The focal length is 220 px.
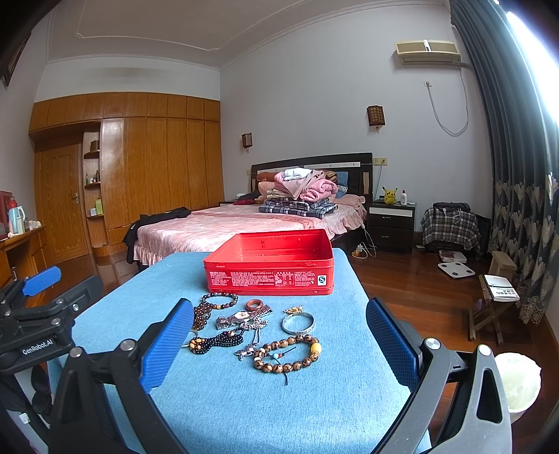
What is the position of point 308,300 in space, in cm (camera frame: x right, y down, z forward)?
(5.0, 10.8, 35.9)

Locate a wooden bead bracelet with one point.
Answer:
[287, 353]

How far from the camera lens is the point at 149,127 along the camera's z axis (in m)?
2.63

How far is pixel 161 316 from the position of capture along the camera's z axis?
31.7 centimetres

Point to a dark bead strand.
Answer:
(217, 341)

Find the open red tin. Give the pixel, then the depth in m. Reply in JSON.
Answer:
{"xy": [271, 264], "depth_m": 0.368}

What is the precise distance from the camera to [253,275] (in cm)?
37.7

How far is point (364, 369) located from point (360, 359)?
0.65 inches

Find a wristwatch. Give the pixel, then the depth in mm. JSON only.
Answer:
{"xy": [241, 319], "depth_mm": 304}

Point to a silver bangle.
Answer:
(298,323)

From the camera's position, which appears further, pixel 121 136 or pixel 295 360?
pixel 121 136

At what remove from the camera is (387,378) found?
172mm

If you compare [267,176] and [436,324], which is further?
[267,176]

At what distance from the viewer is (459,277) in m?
1.22

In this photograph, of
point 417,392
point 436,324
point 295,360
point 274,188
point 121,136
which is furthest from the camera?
point 121,136

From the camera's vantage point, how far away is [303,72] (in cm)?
240.7

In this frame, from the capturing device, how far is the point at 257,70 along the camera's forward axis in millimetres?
2868

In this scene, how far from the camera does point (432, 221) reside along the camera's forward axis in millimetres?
1704

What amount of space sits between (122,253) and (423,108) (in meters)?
4.37

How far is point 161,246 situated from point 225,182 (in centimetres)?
295.5

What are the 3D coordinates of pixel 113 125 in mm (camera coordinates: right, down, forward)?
(-2479, -1682, 2131)

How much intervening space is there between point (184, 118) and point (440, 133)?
12.593 feet
